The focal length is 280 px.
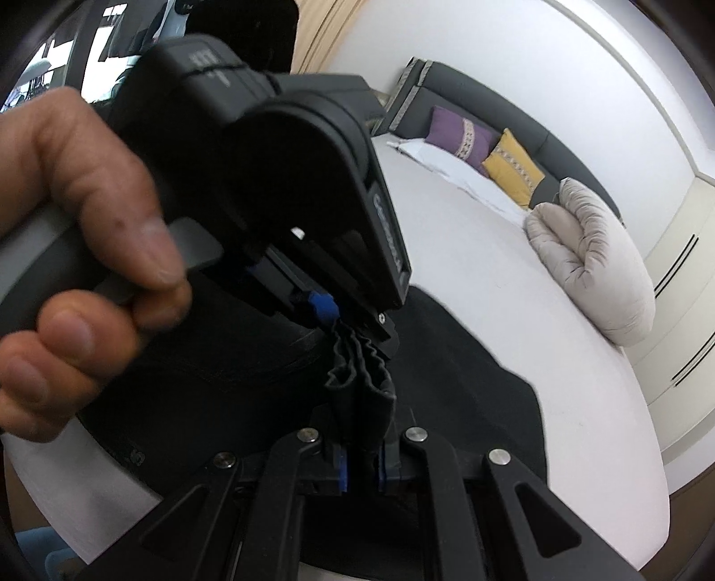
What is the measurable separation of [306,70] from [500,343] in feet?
6.276

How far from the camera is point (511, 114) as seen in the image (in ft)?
4.236

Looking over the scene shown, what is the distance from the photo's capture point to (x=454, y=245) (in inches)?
23.28

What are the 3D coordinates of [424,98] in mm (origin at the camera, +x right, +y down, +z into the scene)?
(445, -1379, 1425)

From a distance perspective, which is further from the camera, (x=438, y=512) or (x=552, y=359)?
(x=552, y=359)

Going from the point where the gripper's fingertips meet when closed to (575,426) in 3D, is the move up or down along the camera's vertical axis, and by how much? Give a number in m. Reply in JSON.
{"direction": "down", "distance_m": 0.163}

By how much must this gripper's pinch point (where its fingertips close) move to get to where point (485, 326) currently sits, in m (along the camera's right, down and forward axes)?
(0.203, -0.006, 0.281)

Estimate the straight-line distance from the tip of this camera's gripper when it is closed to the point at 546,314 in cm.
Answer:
65.8

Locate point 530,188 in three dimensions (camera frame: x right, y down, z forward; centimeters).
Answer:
(110.8, -75.6, 141.2)

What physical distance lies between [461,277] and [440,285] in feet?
0.276

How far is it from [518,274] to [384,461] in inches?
30.60

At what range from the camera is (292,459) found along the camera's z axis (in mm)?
67

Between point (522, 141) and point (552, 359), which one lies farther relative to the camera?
point (522, 141)

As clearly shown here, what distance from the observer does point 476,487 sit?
62mm

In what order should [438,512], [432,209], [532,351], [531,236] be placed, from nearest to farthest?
[438,512] < [532,351] < [432,209] < [531,236]

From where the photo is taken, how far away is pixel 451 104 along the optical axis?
138.9 centimetres

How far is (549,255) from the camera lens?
97.0 cm

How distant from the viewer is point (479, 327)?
0.400 m

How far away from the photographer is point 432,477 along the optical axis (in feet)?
0.197

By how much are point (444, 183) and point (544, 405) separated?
107.6 cm

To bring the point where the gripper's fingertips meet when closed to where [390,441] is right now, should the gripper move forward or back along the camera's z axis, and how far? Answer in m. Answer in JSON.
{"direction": "back", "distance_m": 0.049}

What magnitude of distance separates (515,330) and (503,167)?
1.369 m

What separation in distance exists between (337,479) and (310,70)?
206.1 cm

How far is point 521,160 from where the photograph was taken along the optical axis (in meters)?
1.338

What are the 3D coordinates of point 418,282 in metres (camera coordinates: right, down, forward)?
(0.092, -0.037, 0.412)

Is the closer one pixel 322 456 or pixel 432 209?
pixel 322 456

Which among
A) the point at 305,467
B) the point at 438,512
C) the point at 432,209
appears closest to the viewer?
the point at 438,512
